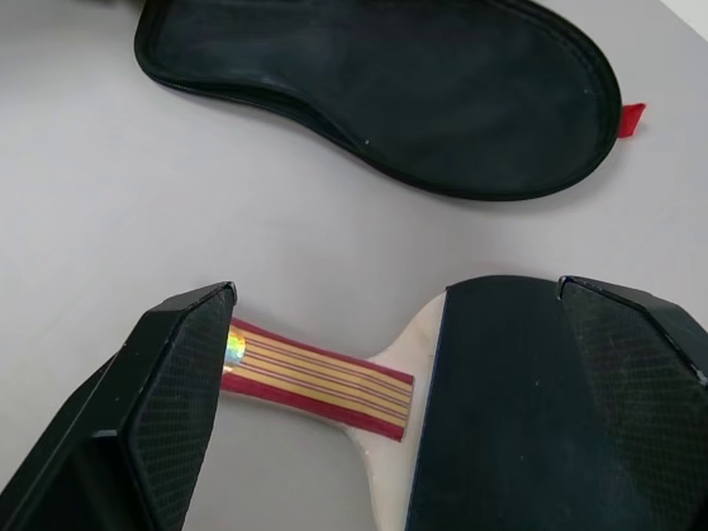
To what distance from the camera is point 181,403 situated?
0.241ft

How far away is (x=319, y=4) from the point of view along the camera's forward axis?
257 mm

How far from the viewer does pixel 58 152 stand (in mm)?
209

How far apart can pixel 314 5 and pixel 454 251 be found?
150mm

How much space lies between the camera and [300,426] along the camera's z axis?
17.1 cm

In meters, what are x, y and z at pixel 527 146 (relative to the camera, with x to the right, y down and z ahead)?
(0.083, -0.057, 0.238)

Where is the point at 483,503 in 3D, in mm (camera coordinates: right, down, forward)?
(39, 71, 150)

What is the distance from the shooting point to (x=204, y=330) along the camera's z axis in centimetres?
8.6

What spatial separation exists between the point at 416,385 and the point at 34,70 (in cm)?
22.0

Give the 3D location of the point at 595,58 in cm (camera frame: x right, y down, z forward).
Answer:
(12.8, -10.9, 26.2)

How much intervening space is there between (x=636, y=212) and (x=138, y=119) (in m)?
0.234

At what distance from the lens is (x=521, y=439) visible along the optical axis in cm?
16.0

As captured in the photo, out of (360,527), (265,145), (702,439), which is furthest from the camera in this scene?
(265,145)

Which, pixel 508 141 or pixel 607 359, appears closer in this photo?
pixel 607 359

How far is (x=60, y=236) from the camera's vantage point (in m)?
0.193

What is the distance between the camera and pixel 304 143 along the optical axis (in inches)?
9.04

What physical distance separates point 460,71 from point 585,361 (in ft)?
0.641

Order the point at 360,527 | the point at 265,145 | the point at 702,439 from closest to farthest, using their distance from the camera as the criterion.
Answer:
the point at 702,439, the point at 360,527, the point at 265,145

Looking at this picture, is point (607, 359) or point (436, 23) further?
point (436, 23)

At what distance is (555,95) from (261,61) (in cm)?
14.9

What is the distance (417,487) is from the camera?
0.494 ft
